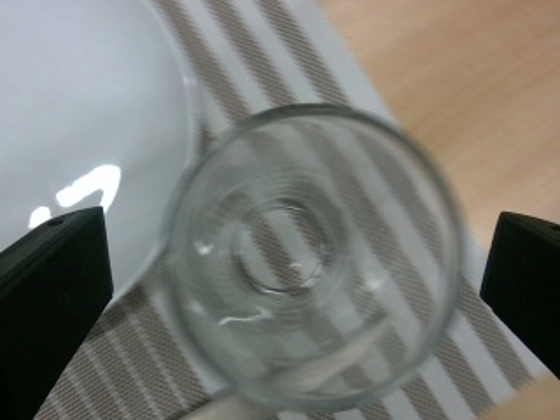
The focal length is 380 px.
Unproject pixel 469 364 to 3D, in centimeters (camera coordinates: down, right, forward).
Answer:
(7.5, 9.2, 18.8)

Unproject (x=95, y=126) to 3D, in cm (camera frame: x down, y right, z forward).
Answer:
(-4.1, -9.2, 18.3)

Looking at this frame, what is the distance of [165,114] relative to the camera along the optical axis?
0.18 meters

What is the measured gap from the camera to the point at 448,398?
0.609ft

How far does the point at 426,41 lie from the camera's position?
0.659 ft

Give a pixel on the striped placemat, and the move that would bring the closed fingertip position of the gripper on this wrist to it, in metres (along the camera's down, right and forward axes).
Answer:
[361,79], offset (-0.074, 0.038, 0.082)

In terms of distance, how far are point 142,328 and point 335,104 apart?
14.6cm

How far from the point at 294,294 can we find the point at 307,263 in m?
0.02

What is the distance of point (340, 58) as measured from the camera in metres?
0.20

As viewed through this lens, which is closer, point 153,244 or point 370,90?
point 153,244

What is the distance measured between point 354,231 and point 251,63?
100 millimetres

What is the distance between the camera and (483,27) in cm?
20.3

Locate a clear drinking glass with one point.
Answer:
[314, 263]

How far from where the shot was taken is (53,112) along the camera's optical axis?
0.601ft

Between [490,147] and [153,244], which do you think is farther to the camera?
[490,147]

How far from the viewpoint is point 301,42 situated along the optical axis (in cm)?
19.6

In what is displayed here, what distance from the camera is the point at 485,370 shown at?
0.19m

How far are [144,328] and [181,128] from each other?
0.10 metres

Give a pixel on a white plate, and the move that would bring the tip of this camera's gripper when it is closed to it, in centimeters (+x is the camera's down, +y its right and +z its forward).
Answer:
[21,105], offset (-6.0, -13.3, 6.9)
